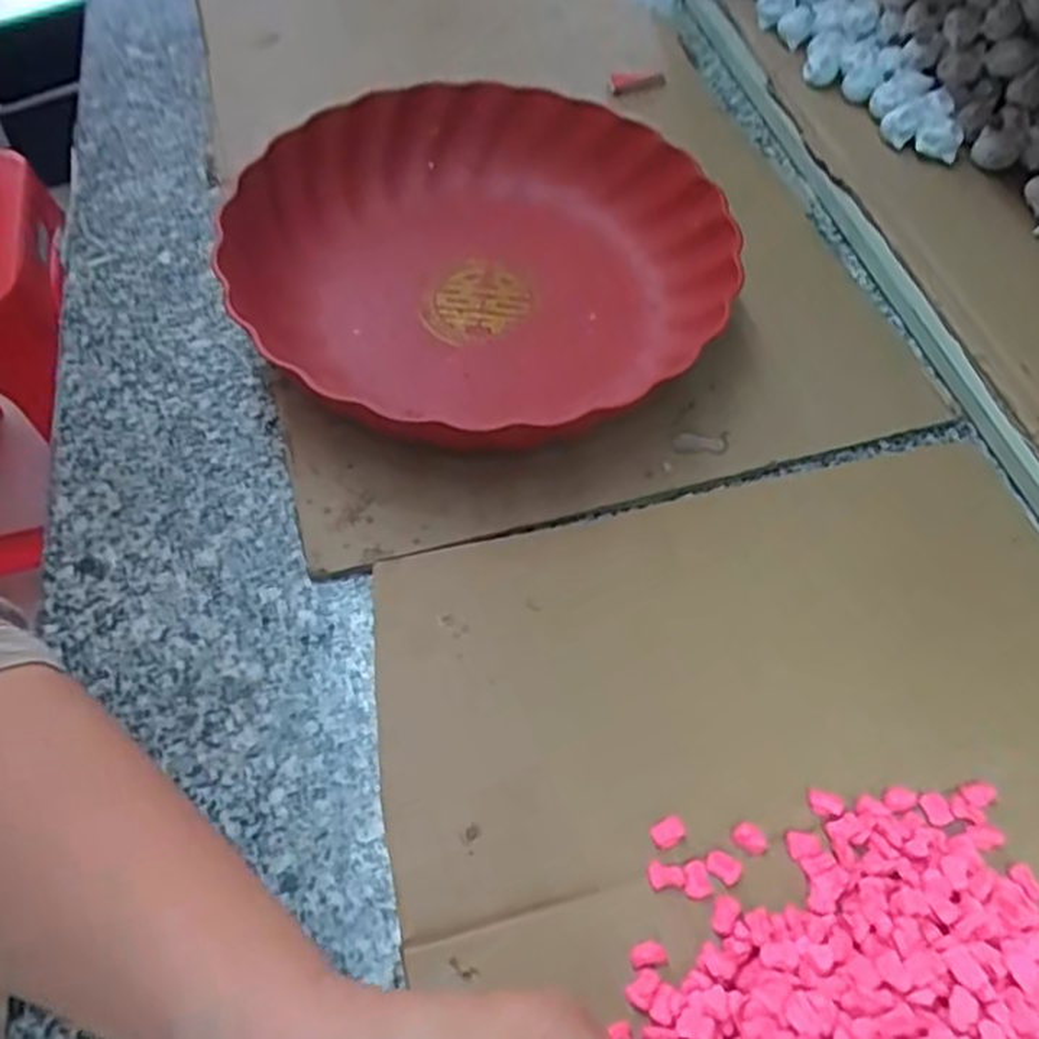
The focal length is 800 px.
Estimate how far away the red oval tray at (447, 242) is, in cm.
41.5
